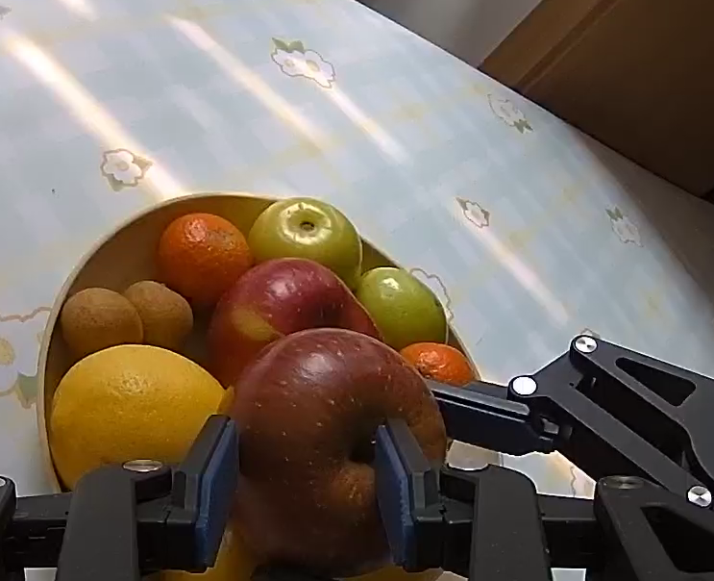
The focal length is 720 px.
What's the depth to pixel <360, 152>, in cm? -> 40.2 cm
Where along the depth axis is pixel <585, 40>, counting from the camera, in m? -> 0.573 m
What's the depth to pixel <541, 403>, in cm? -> 20.1 cm
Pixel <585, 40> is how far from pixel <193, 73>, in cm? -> 37.3 cm
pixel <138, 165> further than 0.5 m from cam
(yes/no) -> no
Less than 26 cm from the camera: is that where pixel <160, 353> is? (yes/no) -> yes
